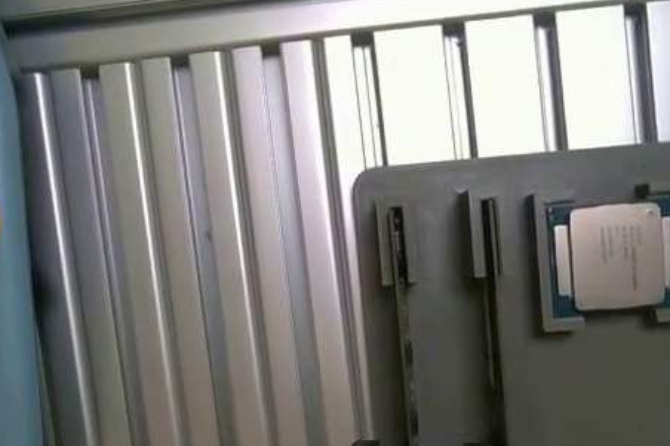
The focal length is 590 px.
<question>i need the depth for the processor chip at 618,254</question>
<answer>~23.6cm</answer>
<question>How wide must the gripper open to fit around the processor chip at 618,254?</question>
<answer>~3.9cm</answer>
